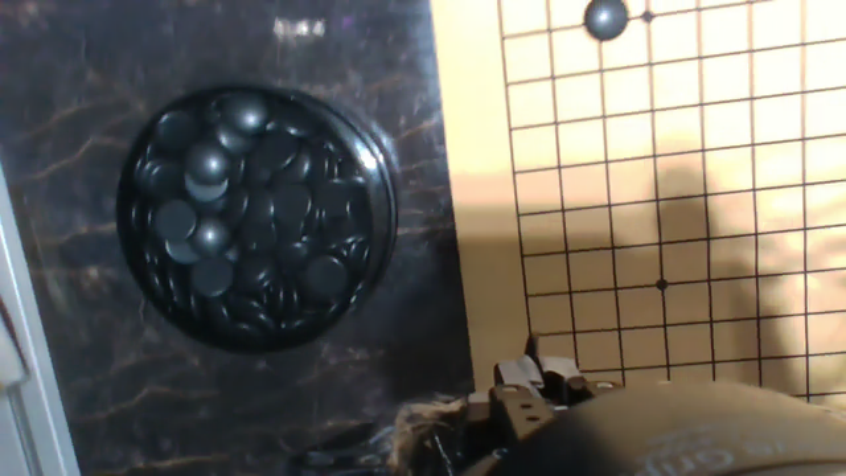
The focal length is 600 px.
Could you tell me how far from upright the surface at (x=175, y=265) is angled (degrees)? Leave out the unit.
70

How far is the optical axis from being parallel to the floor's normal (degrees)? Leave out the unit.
13

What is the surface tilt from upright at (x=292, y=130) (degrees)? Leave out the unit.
85

